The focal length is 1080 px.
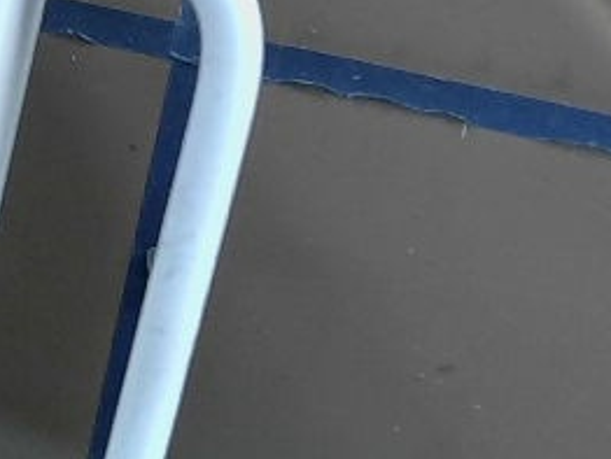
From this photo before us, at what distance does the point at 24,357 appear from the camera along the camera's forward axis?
0.29 metres

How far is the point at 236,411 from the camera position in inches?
11.37

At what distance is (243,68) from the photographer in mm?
132

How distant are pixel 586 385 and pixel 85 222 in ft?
0.44

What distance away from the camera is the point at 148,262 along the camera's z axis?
0.28 metres

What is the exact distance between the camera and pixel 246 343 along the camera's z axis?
286 millimetres

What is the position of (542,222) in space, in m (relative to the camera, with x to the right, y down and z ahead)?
(0.058, -0.002, 0.279)

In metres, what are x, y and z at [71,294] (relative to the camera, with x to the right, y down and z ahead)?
(-0.062, 0.018, 0.285)

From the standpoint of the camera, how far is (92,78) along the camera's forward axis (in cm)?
27.6

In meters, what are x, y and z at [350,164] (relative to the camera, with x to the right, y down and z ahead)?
(0.011, -0.017, 0.278)

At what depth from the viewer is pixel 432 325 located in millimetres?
284

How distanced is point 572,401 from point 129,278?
4.58 inches

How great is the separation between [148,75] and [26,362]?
0.277 ft

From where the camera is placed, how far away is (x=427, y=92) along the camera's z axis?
10.80 inches

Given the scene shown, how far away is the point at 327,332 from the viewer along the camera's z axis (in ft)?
0.94
